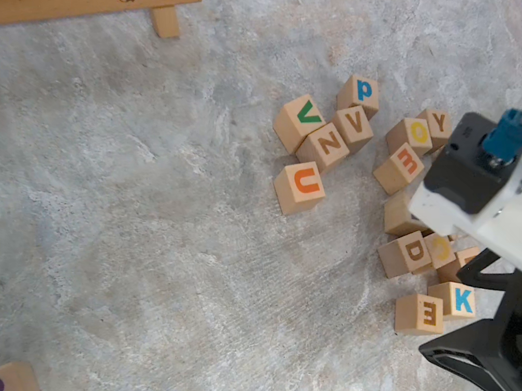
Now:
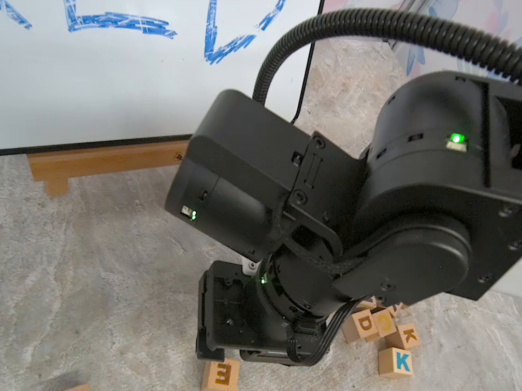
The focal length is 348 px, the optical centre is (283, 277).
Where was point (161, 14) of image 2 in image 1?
out of view
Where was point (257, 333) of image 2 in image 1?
moved
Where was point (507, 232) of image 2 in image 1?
moved
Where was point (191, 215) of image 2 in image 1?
moved
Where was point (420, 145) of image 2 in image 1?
moved
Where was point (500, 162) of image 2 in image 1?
moved
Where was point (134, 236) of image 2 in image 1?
[76, 134]
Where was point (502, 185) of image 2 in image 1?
moved
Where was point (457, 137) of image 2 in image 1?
moved
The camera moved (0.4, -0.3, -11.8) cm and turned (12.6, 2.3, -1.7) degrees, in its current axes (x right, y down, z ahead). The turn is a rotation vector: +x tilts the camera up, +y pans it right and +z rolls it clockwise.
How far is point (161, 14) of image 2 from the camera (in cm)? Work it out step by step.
In image 1: out of view, so can't triangulate
Estimated depth: about 30.4 cm
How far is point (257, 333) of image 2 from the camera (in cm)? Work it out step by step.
In image 1: it moved, so can't triangulate
Estimated depth: about 25.6 cm
